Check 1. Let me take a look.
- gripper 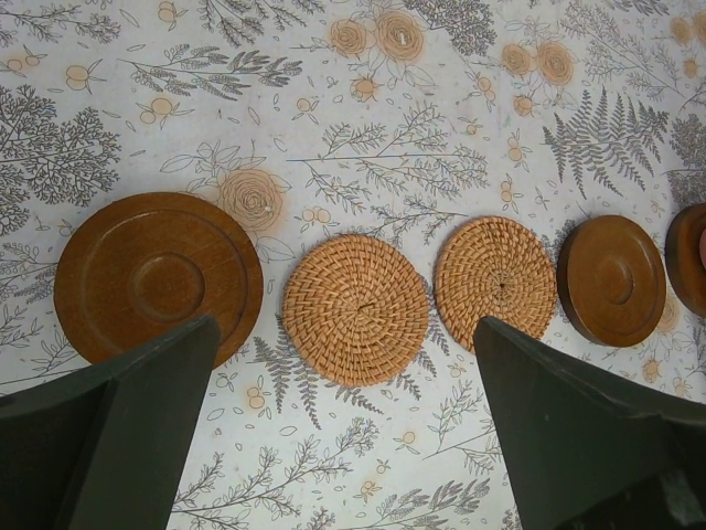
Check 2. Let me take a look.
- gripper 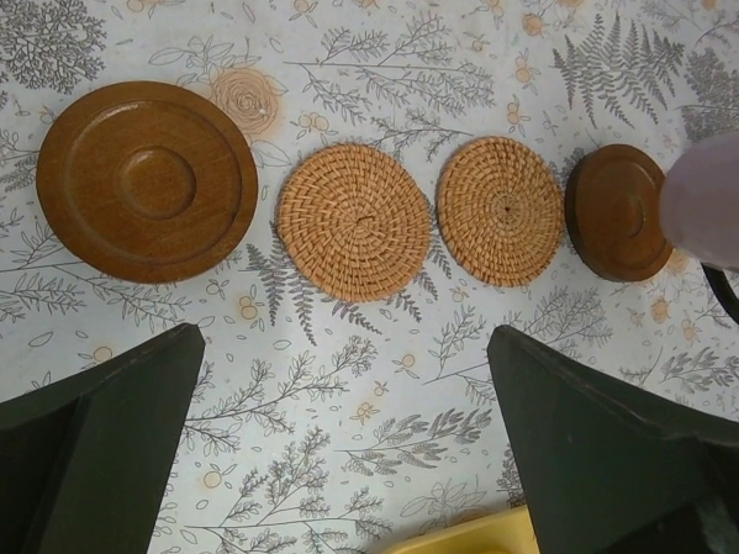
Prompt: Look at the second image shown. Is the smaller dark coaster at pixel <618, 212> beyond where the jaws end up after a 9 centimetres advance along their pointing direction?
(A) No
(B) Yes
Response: (B) Yes

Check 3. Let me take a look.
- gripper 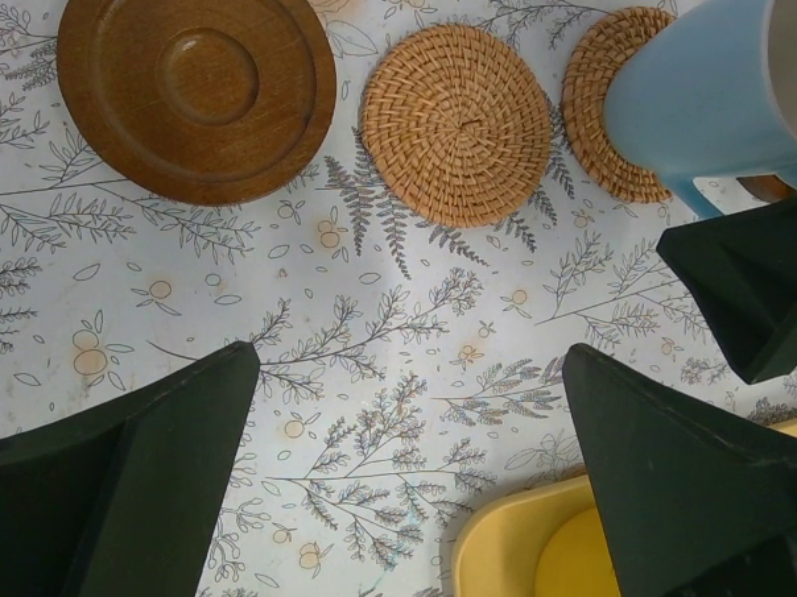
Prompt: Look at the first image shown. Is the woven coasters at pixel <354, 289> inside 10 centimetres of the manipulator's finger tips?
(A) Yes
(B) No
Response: (B) No

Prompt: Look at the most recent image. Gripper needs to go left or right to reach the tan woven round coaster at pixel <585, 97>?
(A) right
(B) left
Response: (A) right

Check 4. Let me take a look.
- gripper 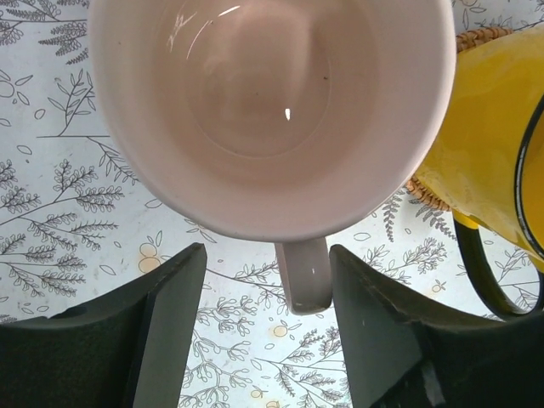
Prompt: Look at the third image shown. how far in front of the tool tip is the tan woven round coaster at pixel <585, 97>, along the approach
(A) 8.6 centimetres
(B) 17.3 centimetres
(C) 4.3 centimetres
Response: (B) 17.3 centimetres

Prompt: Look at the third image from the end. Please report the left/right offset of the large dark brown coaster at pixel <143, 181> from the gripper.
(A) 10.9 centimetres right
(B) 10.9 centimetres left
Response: (B) 10.9 centimetres left

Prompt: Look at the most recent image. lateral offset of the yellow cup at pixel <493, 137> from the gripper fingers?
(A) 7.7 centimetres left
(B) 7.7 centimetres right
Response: (B) 7.7 centimetres right

